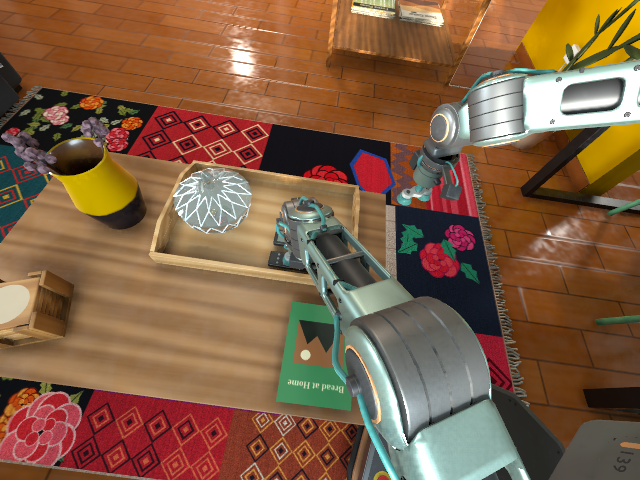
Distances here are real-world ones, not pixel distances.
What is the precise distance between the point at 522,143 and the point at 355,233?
1585mm

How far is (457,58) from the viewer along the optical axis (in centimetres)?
181.1

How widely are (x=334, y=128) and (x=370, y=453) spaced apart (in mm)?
1511

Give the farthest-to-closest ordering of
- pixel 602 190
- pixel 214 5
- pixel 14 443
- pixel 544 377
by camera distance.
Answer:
pixel 214 5 > pixel 602 190 > pixel 544 377 > pixel 14 443

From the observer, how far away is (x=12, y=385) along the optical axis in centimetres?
89.7

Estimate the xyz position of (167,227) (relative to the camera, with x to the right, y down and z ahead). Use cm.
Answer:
(-37.0, -3.0, 68.7)

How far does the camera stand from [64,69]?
1.682 metres

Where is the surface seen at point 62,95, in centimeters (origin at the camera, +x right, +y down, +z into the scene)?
(-142.2, -79.8, 156.5)

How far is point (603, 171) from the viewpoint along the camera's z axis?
4.752ft

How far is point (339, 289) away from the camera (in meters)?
0.287

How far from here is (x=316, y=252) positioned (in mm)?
346

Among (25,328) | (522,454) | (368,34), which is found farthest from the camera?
(368,34)

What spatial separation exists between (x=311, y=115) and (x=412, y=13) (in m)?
1.260

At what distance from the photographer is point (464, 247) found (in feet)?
4.319

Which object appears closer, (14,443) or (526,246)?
(14,443)

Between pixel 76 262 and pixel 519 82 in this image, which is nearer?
pixel 519 82

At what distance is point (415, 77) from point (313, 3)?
1.204 meters

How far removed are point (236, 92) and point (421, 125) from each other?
3.765 ft

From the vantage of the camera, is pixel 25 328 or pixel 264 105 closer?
pixel 25 328

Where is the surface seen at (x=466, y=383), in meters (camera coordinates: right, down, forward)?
(0.104, 0.102, 0.202)

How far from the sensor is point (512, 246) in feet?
4.432

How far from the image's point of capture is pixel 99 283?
64.0 centimetres

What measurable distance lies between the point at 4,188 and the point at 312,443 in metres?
1.651
